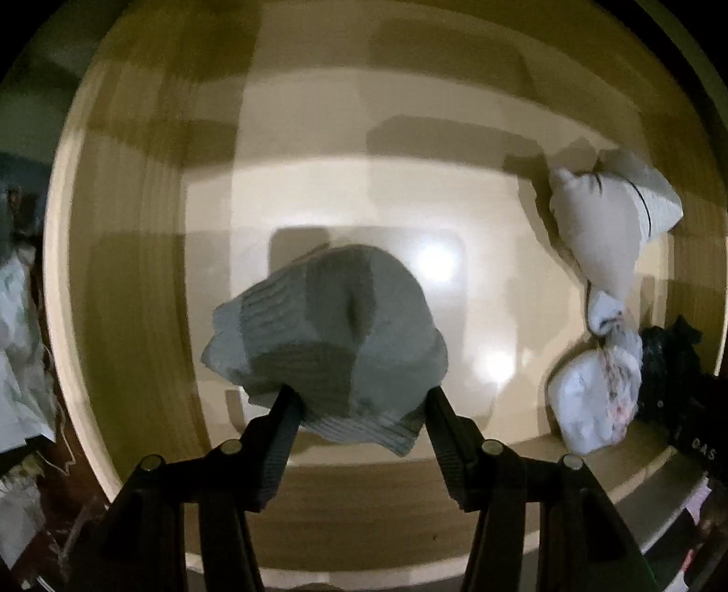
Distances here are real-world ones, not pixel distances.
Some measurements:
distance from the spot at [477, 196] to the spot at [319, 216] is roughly 0.074 m
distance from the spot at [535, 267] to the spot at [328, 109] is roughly 0.128 m
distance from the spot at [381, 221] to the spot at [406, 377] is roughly 0.066 m
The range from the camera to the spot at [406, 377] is 0.102 m.
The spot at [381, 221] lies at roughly 0.122 m from the camera.
